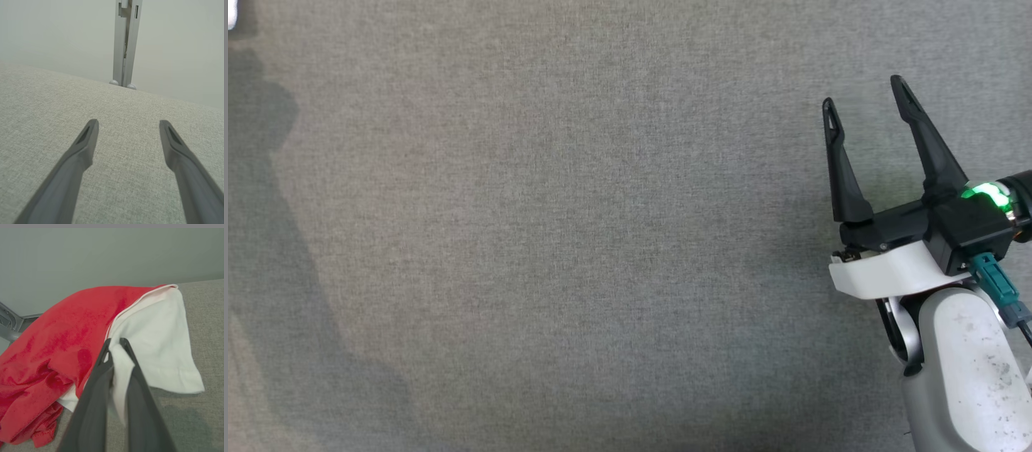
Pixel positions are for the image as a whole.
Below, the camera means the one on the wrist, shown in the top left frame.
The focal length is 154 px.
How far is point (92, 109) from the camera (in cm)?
22.1
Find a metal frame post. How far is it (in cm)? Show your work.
Location: (124, 43)
Endpoints: (114, 42), (136, 44)
Size in pixels = sqrt((136 - 114)^2 + (44 - 42)^2) = 22 px
Actual size: about 7.9 cm
Distance = focal length * actual size / size in pixels = 154 * 7.9 / 22 = 55.3 cm
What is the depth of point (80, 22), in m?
0.539
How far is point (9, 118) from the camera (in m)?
0.188
